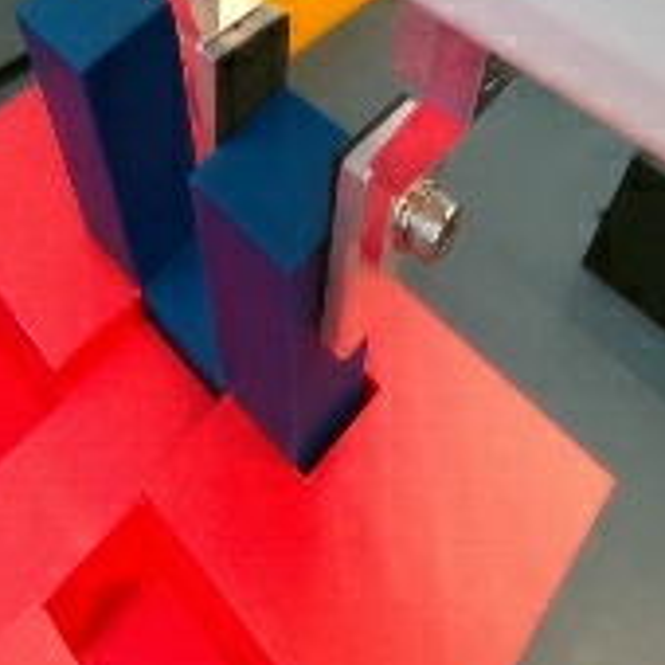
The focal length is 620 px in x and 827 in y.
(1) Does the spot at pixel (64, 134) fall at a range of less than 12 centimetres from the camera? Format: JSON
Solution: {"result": false}
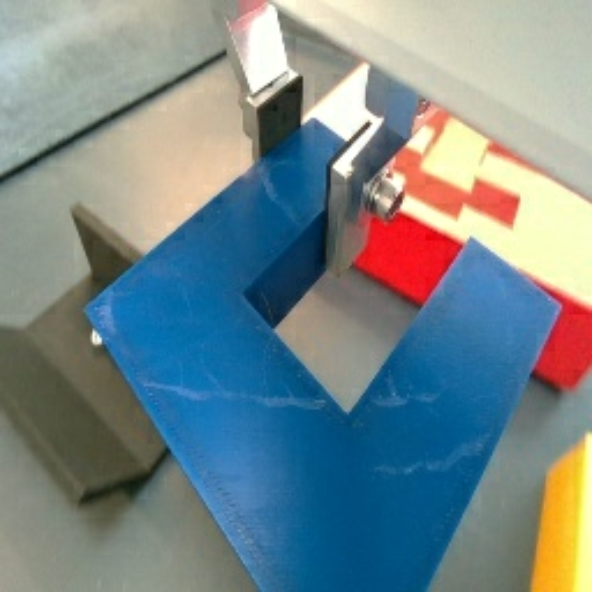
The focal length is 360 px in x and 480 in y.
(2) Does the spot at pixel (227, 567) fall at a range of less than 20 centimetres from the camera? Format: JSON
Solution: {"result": true}
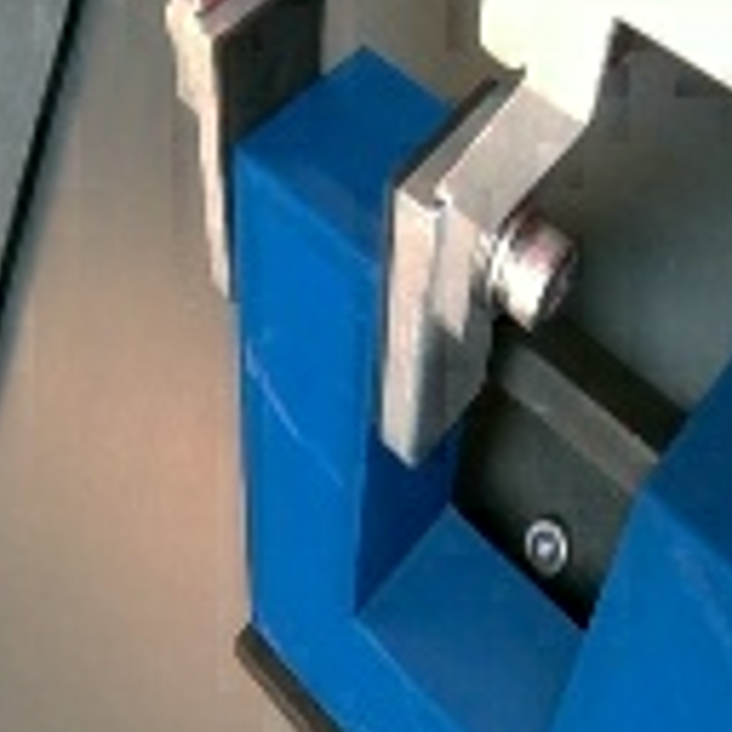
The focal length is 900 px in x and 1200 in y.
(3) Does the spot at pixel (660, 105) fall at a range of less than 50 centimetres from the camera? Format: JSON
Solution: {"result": true}
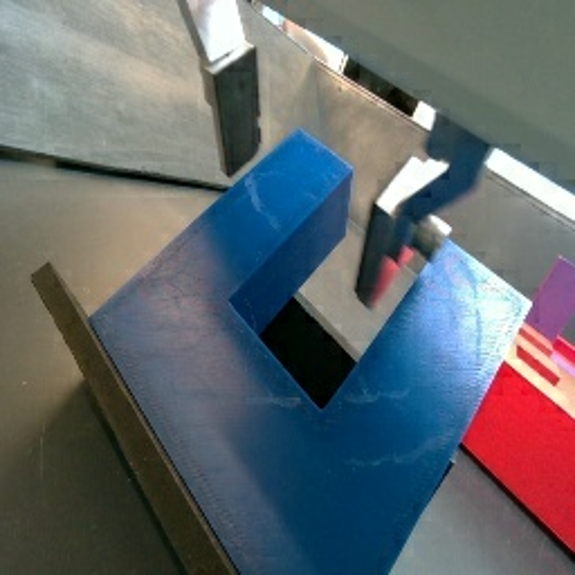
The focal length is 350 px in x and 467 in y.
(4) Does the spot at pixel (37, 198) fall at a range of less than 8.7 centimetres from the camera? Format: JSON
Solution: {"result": false}
